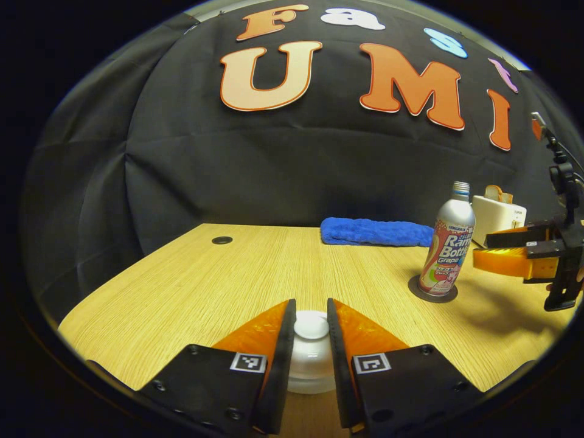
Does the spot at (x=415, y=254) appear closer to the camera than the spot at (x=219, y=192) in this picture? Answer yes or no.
Yes.
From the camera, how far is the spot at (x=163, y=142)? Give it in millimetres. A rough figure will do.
530 mm.
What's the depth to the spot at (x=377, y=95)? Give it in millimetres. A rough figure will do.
422 mm.
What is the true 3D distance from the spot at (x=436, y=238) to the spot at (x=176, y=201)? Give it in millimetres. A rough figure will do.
748 mm.
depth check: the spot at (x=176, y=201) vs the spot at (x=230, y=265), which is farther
The spot at (x=176, y=201).
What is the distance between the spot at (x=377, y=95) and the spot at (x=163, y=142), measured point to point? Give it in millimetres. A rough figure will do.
706 mm.
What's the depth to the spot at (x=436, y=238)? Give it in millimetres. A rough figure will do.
226 mm.
